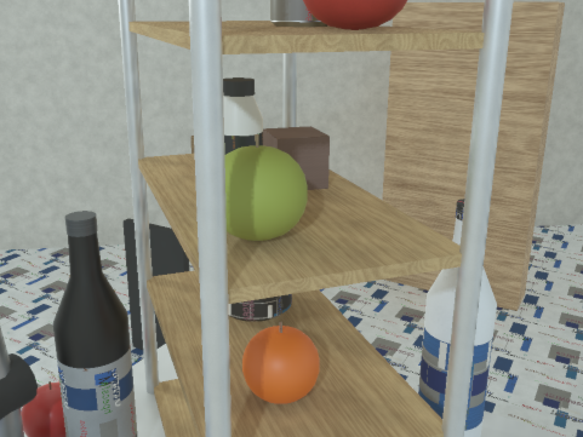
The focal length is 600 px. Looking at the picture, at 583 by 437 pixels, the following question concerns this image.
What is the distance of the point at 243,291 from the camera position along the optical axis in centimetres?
39.4

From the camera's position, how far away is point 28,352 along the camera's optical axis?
2.556 metres

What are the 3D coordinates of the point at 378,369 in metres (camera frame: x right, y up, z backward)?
(0.083, -0.145, -0.588)

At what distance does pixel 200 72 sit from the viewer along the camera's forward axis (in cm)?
33.2

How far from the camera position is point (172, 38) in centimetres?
42.8

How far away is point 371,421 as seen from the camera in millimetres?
515

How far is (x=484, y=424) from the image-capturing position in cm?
77.6

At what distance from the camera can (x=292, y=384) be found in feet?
1.664

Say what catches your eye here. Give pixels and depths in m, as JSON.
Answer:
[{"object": "bottle", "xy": [95, 366], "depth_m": 0.615}]

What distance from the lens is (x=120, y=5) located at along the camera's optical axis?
0.657 m
